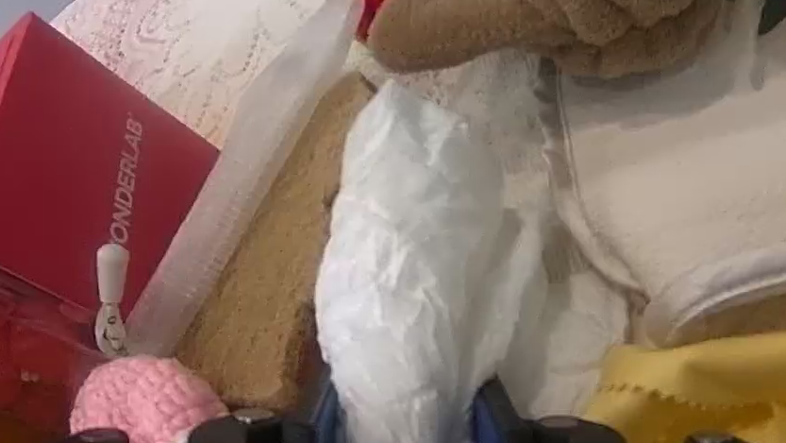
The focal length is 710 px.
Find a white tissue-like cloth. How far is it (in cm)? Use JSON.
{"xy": [431, 273], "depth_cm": 12.3}
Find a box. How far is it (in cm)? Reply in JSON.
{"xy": [43, 159], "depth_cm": 21.4}
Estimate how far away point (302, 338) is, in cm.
20.5
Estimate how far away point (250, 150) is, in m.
0.237
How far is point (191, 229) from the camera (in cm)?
22.8
